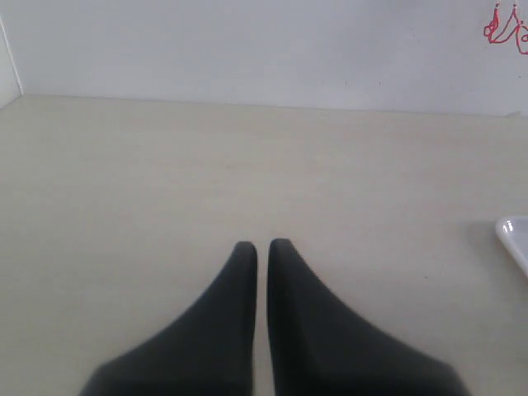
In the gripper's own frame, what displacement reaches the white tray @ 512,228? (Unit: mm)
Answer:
253 mm right, then 121 mm down, then 273 mm forward
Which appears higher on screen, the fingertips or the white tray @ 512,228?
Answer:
the white tray @ 512,228
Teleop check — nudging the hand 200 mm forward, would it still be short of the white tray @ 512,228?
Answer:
yep
